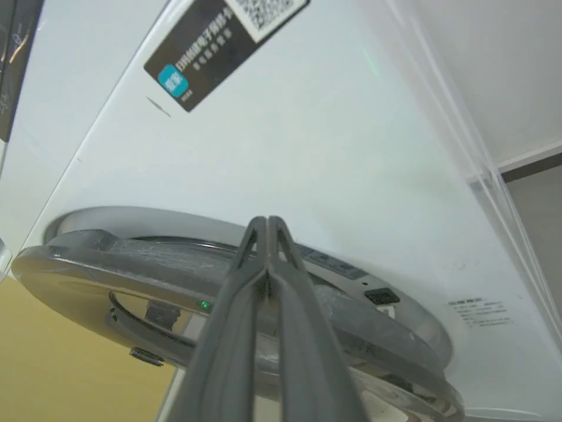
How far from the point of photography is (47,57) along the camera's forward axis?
121mm

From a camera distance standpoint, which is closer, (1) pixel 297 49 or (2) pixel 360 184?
(1) pixel 297 49

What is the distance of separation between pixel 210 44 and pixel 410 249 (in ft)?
0.484

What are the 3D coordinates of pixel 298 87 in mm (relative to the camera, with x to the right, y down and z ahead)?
(7, -48, 112)

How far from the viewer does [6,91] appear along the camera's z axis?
141 mm

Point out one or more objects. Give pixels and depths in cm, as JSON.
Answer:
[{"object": "white washing machine", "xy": [328, 146], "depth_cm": 13.0}]

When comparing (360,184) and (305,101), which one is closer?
(305,101)

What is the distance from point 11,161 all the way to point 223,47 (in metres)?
0.186

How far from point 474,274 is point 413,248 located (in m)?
0.045

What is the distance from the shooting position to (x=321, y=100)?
11.5 centimetres

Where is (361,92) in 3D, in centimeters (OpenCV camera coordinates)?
(3.0, -4.5, 11.0)

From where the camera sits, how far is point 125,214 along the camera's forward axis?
0.197 meters

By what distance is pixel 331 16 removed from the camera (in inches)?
3.66

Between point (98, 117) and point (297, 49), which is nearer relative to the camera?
point (297, 49)

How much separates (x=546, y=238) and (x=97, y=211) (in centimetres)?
80.1

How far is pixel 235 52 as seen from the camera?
106mm

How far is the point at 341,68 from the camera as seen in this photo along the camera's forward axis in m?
0.105

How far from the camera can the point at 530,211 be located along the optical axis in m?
0.664
